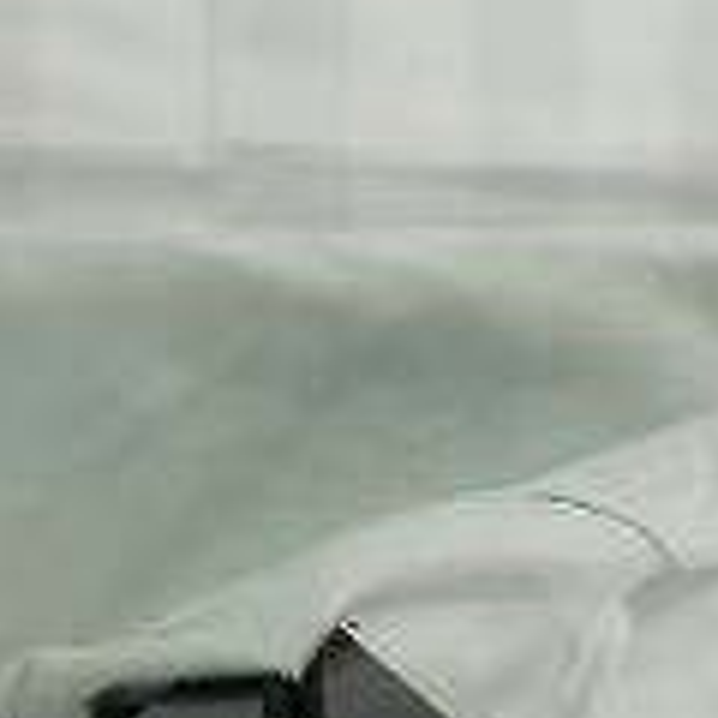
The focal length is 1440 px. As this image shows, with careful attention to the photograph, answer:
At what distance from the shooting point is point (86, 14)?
0.28 meters

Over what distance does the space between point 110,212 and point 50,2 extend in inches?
1.62

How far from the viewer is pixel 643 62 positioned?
389 mm

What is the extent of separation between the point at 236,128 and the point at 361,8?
0.05 meters

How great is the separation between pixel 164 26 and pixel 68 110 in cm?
2.9

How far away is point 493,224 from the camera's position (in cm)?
35.4

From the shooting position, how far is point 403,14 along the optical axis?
1.101 feet

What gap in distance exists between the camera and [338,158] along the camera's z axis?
322mm

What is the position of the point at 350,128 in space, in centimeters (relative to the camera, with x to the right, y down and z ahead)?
(-0.2, -5.1, 32.5)

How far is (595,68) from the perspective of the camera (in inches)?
14.82

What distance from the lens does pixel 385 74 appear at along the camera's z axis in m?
0.33

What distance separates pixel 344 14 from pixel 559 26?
7.0cm

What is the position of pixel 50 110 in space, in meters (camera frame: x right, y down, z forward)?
(-0.059, -0.048, 0.278)

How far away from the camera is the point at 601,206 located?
0.38 metres

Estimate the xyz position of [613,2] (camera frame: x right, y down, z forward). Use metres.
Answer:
(0.066, -0.092, 0.381)

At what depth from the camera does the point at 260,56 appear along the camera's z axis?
309 mm
